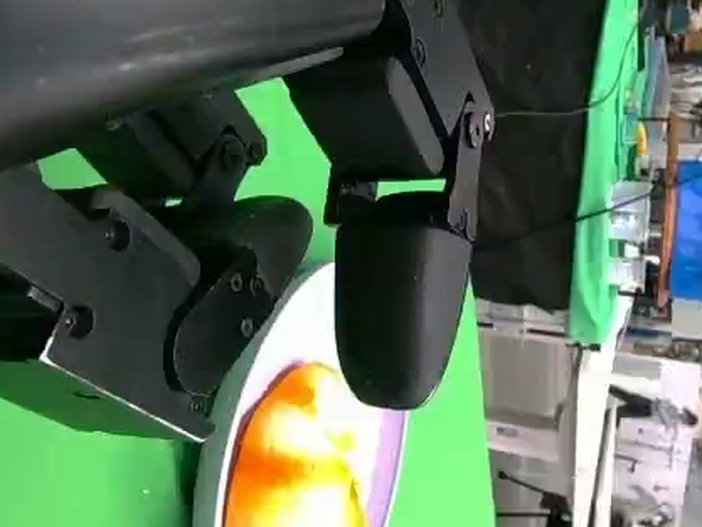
Guess how far pixel (638,253) is from the lens.
Answer: 107.4 cm
Please give distance of pixel (539,47) from pixel (529,522).
Answer: 348.2 cm
Given 100 cm, is pixel (408,441) nearer the camera than that? Return a boolean.
Answer: true
Pixel (529,522) is how far from the camera?
Answer: 378.7 cm
Is pixel (539,47) more remote from the camera than pixel (566,266)? Return a boolean.
Answer: false
Let me know the depth of pixel (600,226).
Answer: 100.9 cm
What's the z-distance of pixel (701,448) from the camera?
Answer: 520.9 cm
Distance between pixel (638,253) and pixel (701,448) please
Answer: 497.3 cm
